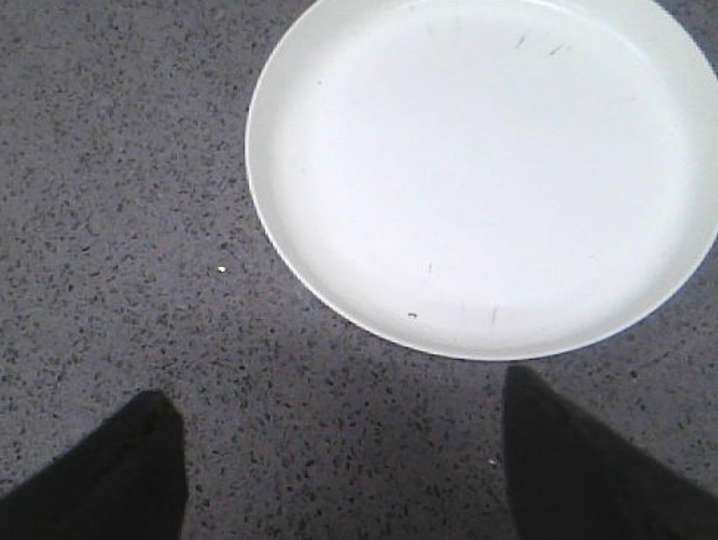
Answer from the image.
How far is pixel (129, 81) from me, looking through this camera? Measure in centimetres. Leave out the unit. 32.4
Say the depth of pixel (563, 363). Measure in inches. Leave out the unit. 10.4
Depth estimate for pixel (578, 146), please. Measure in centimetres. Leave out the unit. 29.6
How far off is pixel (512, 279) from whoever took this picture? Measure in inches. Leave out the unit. 10.9
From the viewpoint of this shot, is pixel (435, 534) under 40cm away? Yes
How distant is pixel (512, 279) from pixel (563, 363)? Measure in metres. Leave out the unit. 0.036
